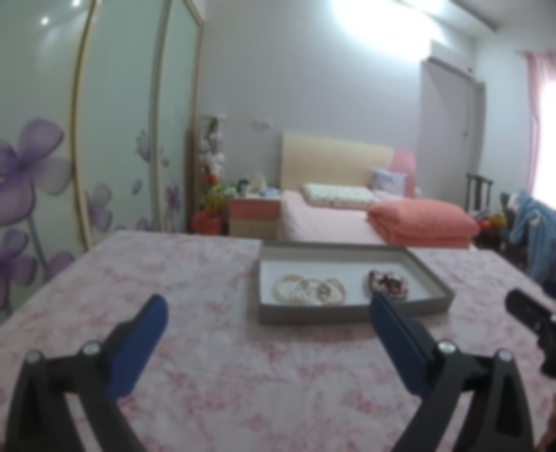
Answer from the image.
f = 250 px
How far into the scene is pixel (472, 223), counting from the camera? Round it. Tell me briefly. The camera is 1.2 m from pixel (472, 223).
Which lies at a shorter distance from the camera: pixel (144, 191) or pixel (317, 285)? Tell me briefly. Pixel (317, 285), it seems.
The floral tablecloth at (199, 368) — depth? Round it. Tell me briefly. That's 0.2 m.
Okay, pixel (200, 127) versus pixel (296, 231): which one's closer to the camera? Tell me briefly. I'd say pixel (296, 231).
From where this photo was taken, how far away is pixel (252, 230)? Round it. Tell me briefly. Somewhere near 2.2 m.
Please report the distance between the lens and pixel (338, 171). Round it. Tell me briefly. That's 2.3 m.
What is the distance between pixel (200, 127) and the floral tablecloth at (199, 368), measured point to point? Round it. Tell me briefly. roughly 2.2 m
